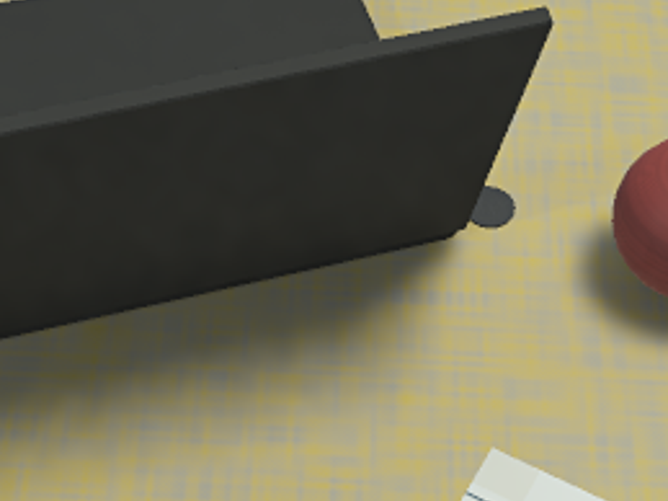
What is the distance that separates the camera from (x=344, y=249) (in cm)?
84.1

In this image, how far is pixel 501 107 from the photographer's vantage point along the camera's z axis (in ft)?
2.451

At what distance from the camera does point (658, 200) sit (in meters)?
0.805

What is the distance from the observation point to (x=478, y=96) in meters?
0.732

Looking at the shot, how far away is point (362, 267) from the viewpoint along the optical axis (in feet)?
2.807

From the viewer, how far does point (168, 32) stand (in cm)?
93.2

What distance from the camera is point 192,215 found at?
2.483ft
